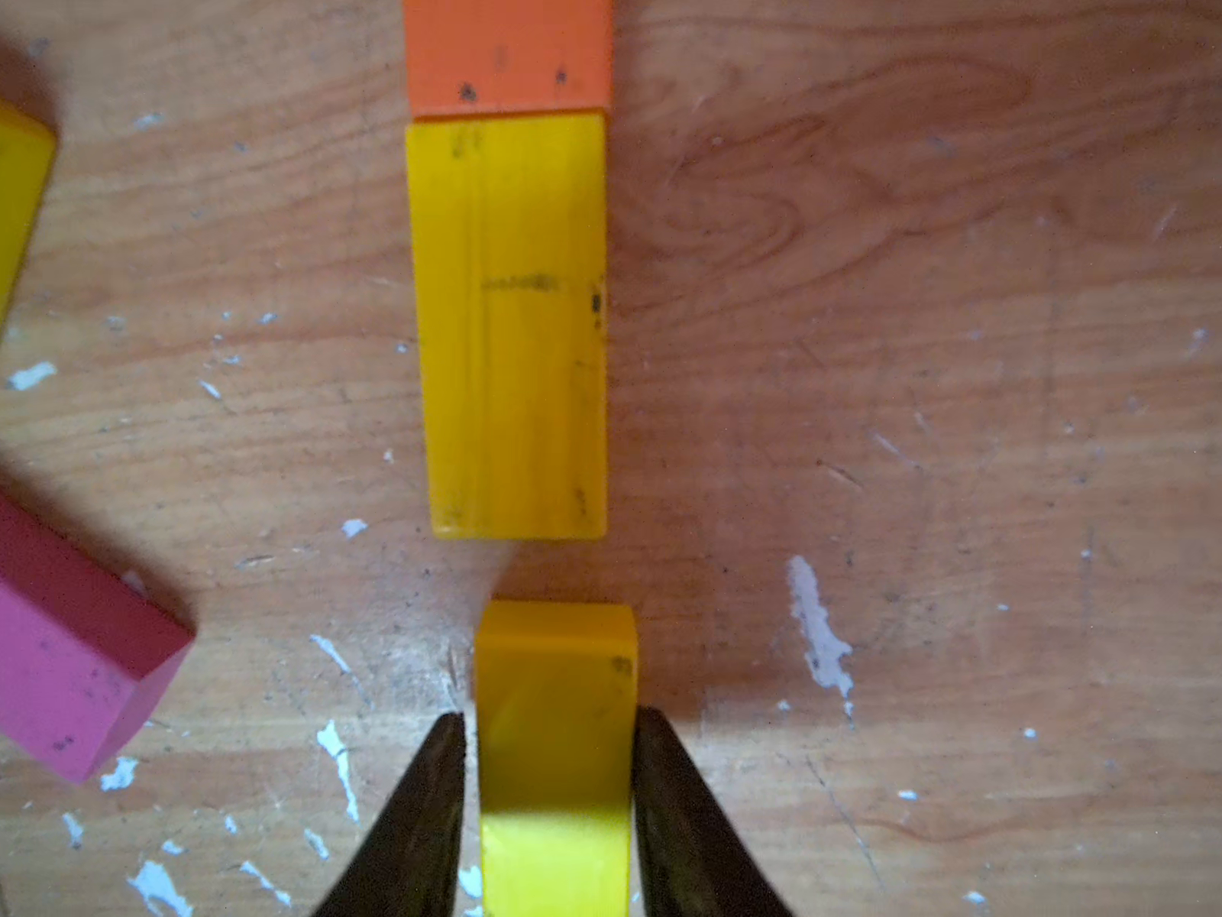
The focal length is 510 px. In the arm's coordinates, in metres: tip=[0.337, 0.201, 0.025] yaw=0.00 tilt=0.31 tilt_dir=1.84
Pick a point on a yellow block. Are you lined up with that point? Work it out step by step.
Yellow block: at (551, 659)
Spot straight below the gripper: (555, 739)
Gap right in the image ~ 0.000 m
Gap up in the image ~ 0.019 m
Image right, in the arm's axes = (cos(yaw), sin(yaw)) = (cos(0.00), sin(0.00)) = (1.000, 0.000)
Image up, in the arm's axes = (-sin(yaw), cos(yaw)) = (0.000, 1.000)
Move = gap right * image right + gap up * image up = 0.000 * (1.000, 0.000) + 0.019 * (0.000, 1.000) = (0.000, 0.019) m
Target = tip + move = (0.337, 0.201) + (0.000, 0.019) = (0.337, 0.220) m
Distance to move = sqrt(0.000**2 + 0.019**2) = 0.019 m
Lined up (within 0.02 m)? 0.019 < 0.02, so yes
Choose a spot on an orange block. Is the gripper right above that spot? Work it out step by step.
Orange block: at (508, 55)
Spot straight below the gripper: (555, 739)
Gap right in the image ~ -0.006 m
Gap up in the image ~ 0.104 m
Image right, in the arm's axes = (cos(yaw), sin(yaw)) = (cos(0.00), sin(0.00)) = (1.000, 0.000)
Image up, in the arm's axes = (-sin(yaw), cos(yaw)) = (0.000, 1.000)
Move = gap right * image right + gap up * image up = -0.006 * (1.000, 0.000) + 0.104 * (0.000, 1.000) = (-0.006, 0.104) m
Target = tip + move = (0.337, 0.201) + (-0.006, 0.104) = (0.331, 0.305) m
Distance to move = sqrt((-0.006)**2 + 0.104**2) = 0.104 m
Lined up (within 0.02 m)? 0.104 >= 0.02, so no
